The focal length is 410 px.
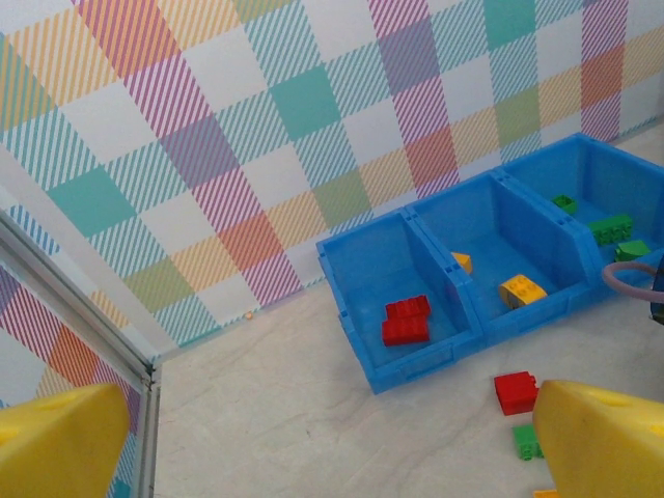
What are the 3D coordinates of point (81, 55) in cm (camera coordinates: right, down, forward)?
(-30.5, -24.3, 50.1)

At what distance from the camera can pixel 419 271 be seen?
67.0cm

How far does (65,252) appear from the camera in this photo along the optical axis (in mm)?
620

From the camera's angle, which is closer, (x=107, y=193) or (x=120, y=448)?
(x=120, y=448)

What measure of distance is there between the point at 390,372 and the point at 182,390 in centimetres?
36.5

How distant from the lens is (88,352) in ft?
2.167

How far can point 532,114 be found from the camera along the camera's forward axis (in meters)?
0.733

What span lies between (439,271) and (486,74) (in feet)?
1.192

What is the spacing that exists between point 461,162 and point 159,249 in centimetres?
54.8

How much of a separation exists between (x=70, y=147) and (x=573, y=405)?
2.096ft

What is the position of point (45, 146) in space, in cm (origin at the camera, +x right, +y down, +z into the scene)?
(-37.7, -13.9, 54.0)

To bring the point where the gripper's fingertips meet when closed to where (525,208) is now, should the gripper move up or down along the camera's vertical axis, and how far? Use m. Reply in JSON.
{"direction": "up", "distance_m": 0.095}

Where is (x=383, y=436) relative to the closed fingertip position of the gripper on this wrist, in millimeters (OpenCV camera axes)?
(69, 191, 400)

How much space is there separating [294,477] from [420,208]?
0.421 m

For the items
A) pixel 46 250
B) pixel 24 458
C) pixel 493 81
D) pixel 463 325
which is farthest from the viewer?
pixel 493 81

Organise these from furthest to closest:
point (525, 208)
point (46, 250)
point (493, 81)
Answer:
point (493, 81) → point (46, 250) → point (525, 208)

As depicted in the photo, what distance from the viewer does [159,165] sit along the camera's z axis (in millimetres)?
596

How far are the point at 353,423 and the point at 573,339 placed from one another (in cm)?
29.6

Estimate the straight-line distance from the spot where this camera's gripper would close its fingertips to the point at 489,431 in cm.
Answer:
44.1

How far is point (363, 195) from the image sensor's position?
721mm

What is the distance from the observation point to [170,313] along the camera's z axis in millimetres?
731

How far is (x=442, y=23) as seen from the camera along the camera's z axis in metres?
0.608

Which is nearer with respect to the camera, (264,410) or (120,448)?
(120,448)

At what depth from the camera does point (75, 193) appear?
0.582 metres

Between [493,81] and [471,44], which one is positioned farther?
[493,81]

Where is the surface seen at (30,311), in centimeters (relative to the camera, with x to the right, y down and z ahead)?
(-41.8, 8.7, 57.0)

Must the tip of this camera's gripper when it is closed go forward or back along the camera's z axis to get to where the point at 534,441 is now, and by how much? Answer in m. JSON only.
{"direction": "forward", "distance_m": 0.314}
